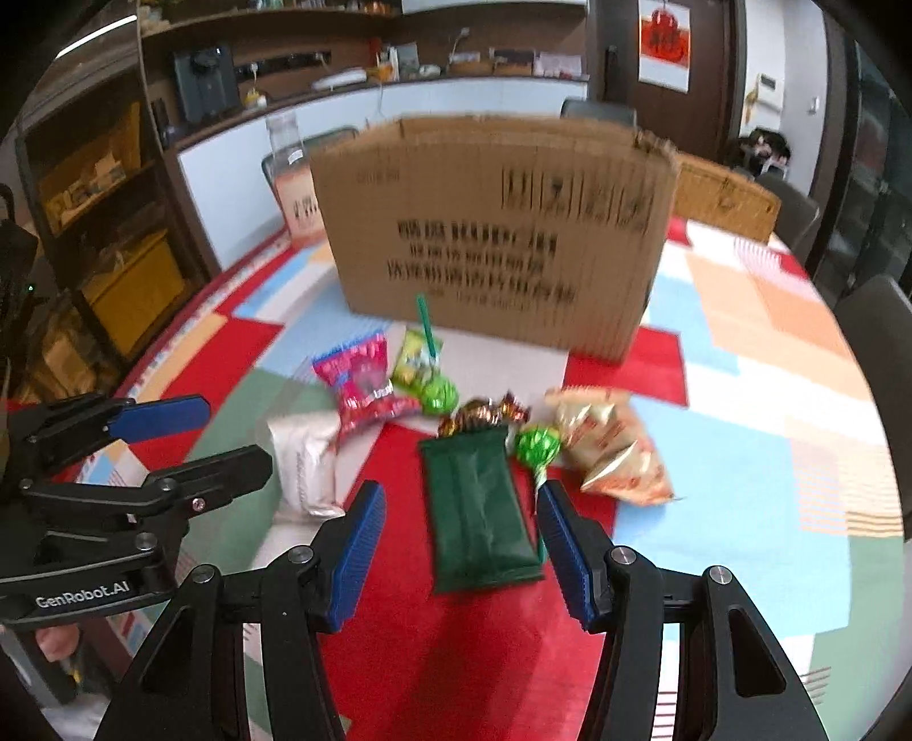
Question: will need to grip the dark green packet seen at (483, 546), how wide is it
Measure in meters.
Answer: About 0.046m.

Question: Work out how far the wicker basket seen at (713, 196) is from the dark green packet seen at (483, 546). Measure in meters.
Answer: About 0.589m.

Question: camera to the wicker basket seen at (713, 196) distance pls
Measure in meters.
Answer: About 0.382m.

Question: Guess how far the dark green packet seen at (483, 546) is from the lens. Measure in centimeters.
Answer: About 16.1cm.

